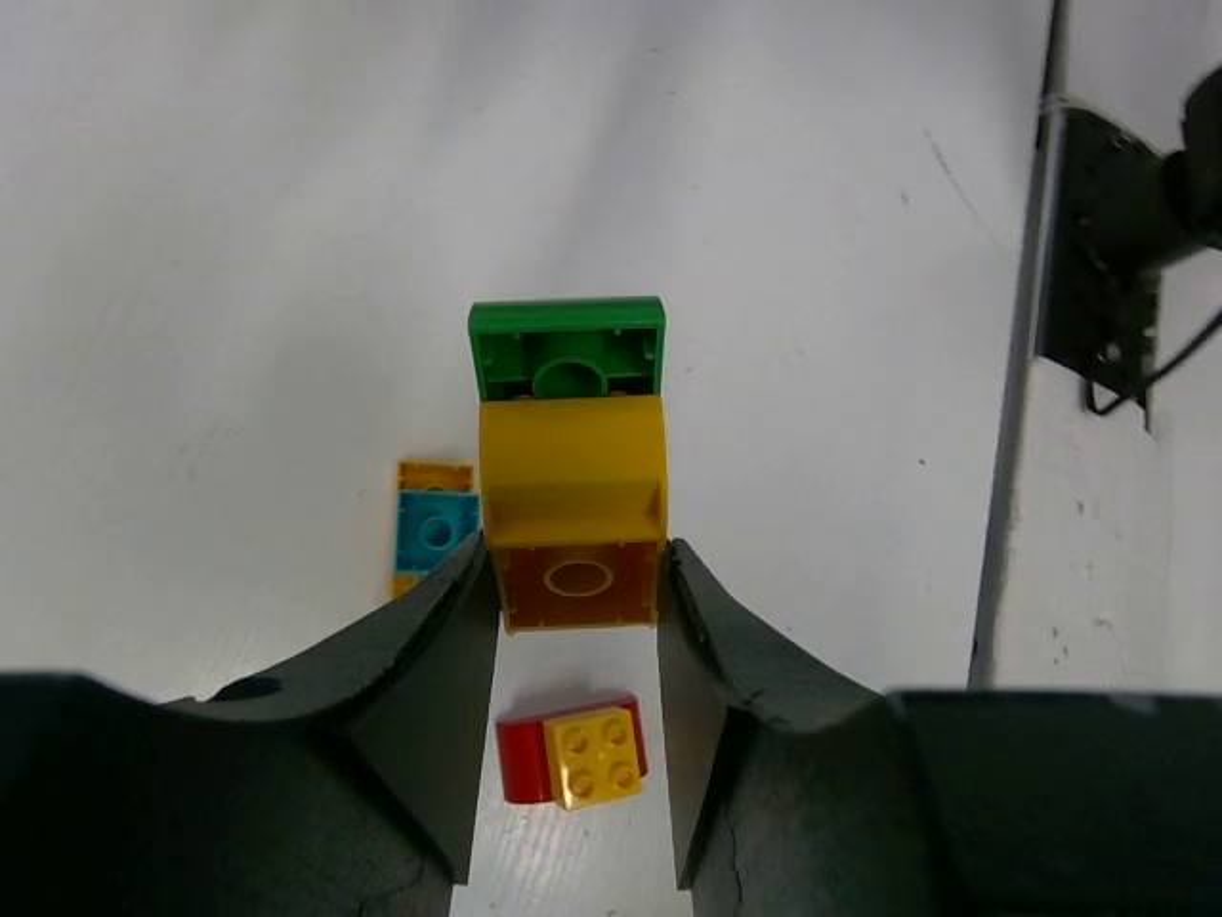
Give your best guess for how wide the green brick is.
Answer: roughly 1.7 cm
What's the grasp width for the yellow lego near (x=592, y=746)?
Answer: Approximately 3.4 cm.
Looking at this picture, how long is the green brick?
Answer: Estimated 3.1 cm.
